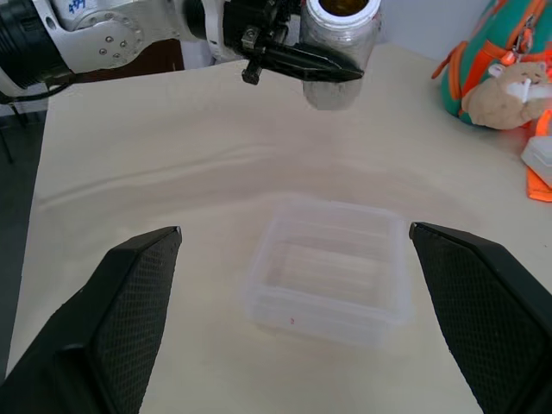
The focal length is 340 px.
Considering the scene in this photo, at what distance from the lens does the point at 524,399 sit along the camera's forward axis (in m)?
0.060

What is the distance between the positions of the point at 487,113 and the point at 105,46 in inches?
16.70

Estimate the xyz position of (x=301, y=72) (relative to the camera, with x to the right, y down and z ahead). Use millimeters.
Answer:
(20, -88, 229)

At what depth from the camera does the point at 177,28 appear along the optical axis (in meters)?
0.254

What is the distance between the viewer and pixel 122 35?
24.4cm

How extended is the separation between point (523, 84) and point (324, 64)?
319 mm

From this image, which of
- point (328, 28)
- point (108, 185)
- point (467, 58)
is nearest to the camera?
point (328, 28)

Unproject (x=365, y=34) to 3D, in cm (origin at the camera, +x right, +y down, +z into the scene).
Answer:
(5.8, -10.5, 21.1)

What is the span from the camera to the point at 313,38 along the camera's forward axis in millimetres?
219

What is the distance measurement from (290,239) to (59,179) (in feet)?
0.869

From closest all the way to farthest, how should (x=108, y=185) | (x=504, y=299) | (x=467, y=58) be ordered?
(x=504, y=299) → (x=108, y=185) → (x=467, y=58)

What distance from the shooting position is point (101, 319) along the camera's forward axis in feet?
0.189

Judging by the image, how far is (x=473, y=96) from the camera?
43.6cm

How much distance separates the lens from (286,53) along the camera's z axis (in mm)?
225

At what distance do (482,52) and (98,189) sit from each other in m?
0.513

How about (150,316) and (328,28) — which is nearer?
(150,316)

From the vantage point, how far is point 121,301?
63 millimetres

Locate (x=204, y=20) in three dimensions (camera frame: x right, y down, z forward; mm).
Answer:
(-47, -129, 238)

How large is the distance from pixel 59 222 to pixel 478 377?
13.67 inches

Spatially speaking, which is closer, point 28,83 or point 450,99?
point 28,83

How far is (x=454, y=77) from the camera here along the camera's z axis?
50.5cm

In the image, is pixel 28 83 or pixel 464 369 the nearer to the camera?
pixel 464 369

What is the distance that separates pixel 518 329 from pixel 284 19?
235mm
